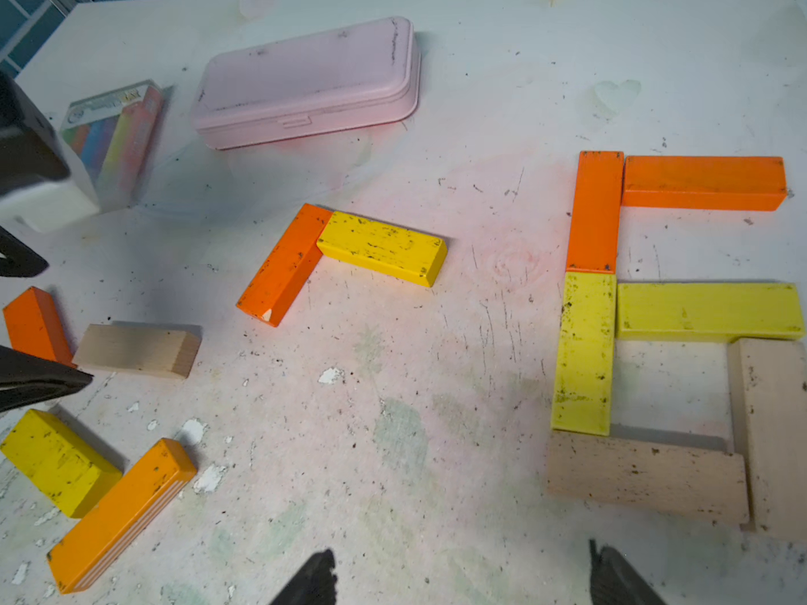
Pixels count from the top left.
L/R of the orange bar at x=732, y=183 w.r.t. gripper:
right
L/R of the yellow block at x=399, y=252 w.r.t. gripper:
left
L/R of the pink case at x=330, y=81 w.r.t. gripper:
left
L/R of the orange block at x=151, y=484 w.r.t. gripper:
left
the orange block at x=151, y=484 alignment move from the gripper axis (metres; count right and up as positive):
(-0.184, -0.086)
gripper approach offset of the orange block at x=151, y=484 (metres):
0.110
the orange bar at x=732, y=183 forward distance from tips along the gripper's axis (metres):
0.191
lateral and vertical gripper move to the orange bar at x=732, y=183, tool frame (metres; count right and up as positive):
(0.168, 0.065)
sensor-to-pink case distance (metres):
0.314
